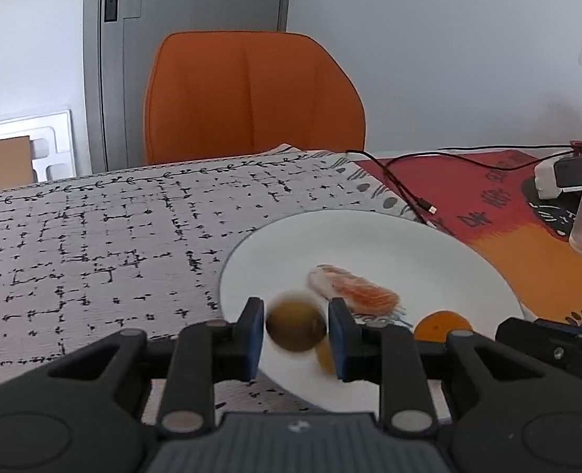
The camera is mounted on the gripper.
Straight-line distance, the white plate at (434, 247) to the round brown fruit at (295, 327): 8 inches.
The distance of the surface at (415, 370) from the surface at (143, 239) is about 12 inches.
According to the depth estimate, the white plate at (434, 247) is 12 inches from the camera.
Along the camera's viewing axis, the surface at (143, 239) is 13 inches out.
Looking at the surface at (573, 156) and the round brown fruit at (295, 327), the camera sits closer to the round brown fruit at (295, 327).
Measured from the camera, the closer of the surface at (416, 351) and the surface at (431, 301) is the surface at (416, 351).
